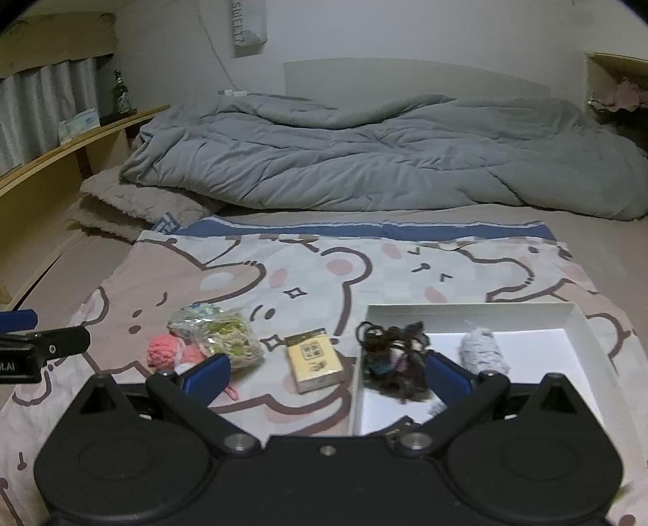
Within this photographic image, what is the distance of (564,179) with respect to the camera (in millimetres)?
649

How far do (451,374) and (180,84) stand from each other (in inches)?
58.68

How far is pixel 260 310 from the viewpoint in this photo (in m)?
0.446

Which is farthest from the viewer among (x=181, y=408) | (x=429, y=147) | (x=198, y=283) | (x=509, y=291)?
(x=429, y=147)

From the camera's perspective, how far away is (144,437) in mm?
49

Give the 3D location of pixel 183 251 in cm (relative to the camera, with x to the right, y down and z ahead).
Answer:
(-31.0, -6.1, 57.8)

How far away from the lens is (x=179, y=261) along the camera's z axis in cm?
56.3

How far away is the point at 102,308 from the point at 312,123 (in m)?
0.820

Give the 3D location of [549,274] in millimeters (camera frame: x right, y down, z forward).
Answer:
(400, -10, 446)

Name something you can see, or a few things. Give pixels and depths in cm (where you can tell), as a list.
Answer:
- hair ties (393,356)
- white box (478,309): 36.0 cm

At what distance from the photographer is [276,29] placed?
88.1cm

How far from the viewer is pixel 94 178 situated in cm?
63.5

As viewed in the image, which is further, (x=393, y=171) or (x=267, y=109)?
(x=267, y=109)

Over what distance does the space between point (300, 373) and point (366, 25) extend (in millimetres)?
1231

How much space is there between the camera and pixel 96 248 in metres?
0.654

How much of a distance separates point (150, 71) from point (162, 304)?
1.257 meters

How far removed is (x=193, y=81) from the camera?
101.8 centimetres

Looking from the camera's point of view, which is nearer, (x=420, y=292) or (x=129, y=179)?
(x=420, y=292)
